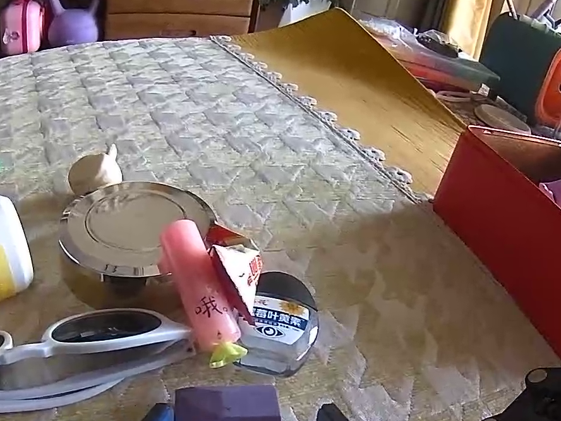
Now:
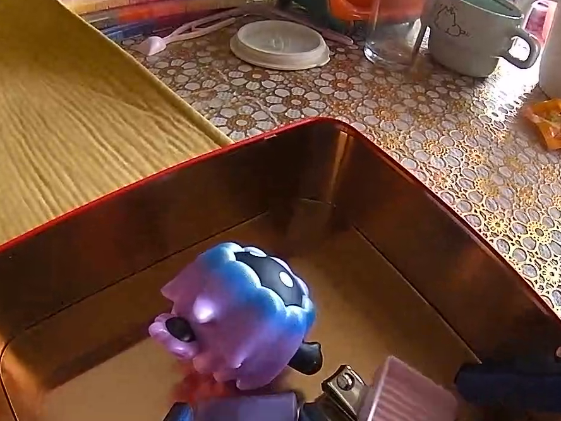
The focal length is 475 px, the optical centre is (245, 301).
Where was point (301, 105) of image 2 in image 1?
hidden
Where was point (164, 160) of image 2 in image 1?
hidden
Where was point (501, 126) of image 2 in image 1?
out of view
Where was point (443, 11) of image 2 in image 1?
out of view
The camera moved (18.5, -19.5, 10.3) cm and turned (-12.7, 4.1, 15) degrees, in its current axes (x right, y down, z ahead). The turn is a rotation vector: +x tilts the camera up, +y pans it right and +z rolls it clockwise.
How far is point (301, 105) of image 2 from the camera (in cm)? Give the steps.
Same point in image 1: hidden, so can't triangulate
Estimated depth ≈ 31.8 cm
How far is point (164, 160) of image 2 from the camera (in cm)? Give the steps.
Same point in image 1: hidden, so can't triangulate
Estimated depth ≈ 27.4 cm
